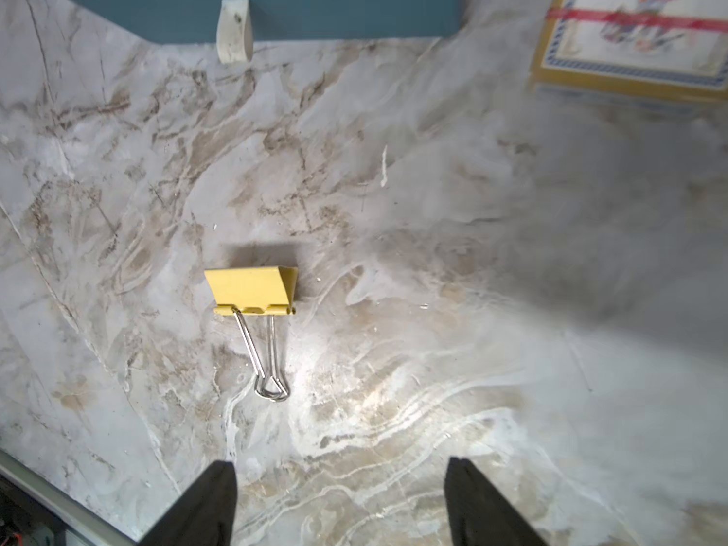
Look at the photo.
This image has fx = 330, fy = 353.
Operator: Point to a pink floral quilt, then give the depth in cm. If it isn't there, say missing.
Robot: missing
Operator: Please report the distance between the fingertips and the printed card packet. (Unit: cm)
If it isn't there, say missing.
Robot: roughly 15.8cm
